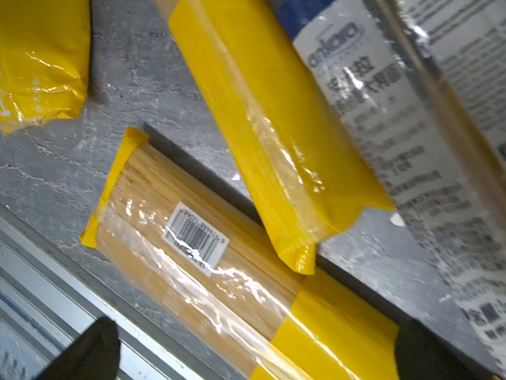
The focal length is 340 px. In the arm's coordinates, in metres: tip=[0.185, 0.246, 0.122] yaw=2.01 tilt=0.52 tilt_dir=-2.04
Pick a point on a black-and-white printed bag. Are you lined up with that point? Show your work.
Black-and-white printed bag: at (449, 132)
Where the gripper would land: (307, 238)
Error right in the image ≈ 0.060 m
Error up in the image ≈ 0.050 m
Image right, in the arm's axes = (cos(yaw), sin(yaw)) = (cos(2.01), sin(2.01)) = (-0.425, 0.905)
Image up, in the arm's axes = (-sin(yaw), cos(yaw)) = (-0.905, -0.425)
Move = error right × image right + error up × image up = 0.060 × (-0.425, 0.905) + 0.050 × (-0.905, -0.425) = (-0.071, 0.033) m
Target = tip + move = (0.185, 0.246) + (-0.071, 0.033) = (0.114, 0.279) m
Distance to move = √((-0.071)² + 0.033²) = 0.078 m
Lined up (within 0.02 m)? 0.078 ≥ 0.02, so no
